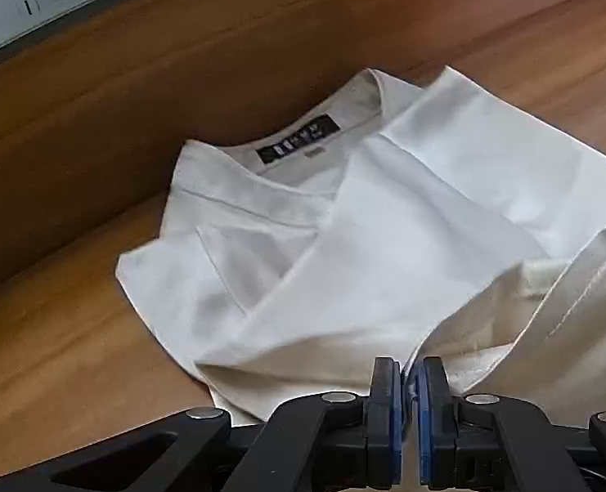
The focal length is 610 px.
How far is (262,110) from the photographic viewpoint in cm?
40.5

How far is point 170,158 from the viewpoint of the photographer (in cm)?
39.1

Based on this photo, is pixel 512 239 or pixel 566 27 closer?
pixel 512 239

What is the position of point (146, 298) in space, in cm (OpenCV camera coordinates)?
(-7.9, 2.7, 30.0)

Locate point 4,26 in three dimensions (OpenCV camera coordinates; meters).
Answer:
(-0.171, -0.115, 0.294)

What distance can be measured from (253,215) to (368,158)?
0.070 metres

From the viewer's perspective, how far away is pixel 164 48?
34.9 centimetres

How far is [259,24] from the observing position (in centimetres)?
37.0

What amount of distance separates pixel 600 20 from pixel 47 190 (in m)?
0.454

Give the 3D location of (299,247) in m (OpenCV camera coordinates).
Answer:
(-0.002, 0.001, 0.308)

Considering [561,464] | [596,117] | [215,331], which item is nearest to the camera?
[561,464]

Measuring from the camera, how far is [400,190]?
0.311 m

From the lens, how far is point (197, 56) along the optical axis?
0.362 meters

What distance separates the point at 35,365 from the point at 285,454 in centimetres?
27.6

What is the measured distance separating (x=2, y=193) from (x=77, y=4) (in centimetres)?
12.2

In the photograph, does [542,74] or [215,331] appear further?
[542,74]

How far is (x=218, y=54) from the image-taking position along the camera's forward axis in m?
0.368

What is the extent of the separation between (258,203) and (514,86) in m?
0.206

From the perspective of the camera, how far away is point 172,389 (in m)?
0.280

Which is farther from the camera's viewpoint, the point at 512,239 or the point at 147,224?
the point at 147,224

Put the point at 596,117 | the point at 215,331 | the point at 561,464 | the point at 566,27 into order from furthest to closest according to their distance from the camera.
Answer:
the point at 566,27 → the point at 596,117 → the point at 215,331 → the point at 561,464

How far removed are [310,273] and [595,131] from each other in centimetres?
20.5

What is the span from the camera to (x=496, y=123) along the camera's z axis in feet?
1.166
